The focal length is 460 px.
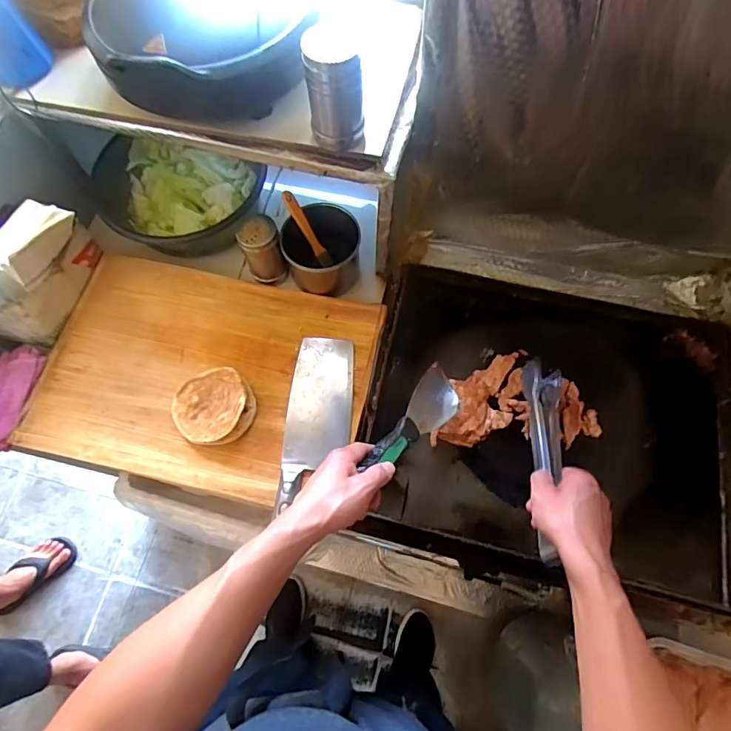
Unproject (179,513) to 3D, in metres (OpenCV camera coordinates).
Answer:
(-0.382, 0.305, 0.944)

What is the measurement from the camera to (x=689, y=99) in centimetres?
51.0

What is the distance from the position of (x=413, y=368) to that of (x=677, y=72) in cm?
46.6

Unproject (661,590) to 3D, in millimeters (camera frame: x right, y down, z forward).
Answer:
(375, 286, 584)

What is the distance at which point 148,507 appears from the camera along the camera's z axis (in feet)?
3.15

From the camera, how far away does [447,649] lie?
49.70 inches

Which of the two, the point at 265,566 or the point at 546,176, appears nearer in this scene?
the point at 265,566

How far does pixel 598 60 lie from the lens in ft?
1.61

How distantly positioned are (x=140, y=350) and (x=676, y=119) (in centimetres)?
77.1

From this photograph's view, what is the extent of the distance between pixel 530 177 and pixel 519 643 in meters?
1.08

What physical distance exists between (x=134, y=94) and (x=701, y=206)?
2.496ft

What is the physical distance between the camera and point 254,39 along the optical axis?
51.6 cm

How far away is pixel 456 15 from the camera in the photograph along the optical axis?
0.49 meters

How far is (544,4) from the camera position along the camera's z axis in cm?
46.4

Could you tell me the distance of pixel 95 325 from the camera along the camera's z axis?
725 millimetres

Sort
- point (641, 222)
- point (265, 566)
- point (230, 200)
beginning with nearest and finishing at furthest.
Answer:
point (265, 566) < point (641, 222) < point (230, 200)

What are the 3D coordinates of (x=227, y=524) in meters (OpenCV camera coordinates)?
(-0.282, 0.325, 0.942)

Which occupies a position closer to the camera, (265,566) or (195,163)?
(265,566)

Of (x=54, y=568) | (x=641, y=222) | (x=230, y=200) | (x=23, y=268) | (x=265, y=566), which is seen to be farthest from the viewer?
(x=54, y=568)

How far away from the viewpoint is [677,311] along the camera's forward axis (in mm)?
767

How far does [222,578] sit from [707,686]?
68.6 cm

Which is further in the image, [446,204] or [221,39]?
[446,204]

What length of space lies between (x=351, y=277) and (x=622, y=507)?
529 mm
